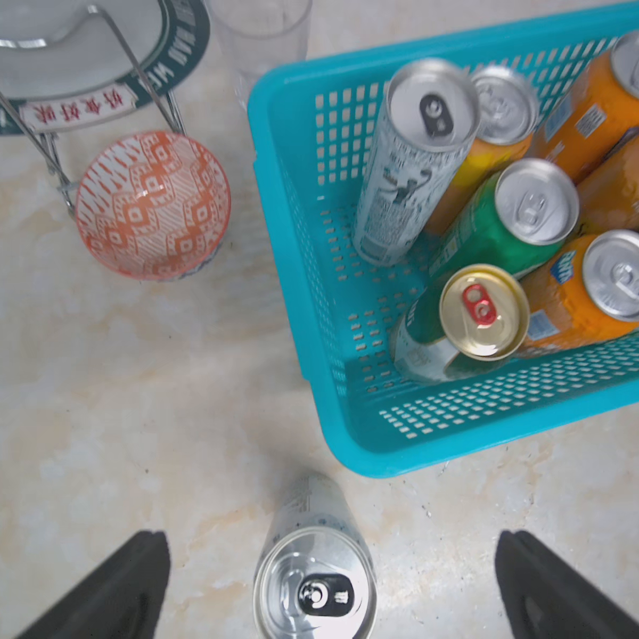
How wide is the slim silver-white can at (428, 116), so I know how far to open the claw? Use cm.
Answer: 5.1 cm
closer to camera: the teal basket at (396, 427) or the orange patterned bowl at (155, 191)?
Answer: the teal basket
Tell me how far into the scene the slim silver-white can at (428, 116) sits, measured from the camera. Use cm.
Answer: 19.7 cm
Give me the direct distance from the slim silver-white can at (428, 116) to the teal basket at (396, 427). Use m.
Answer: 0.179 m
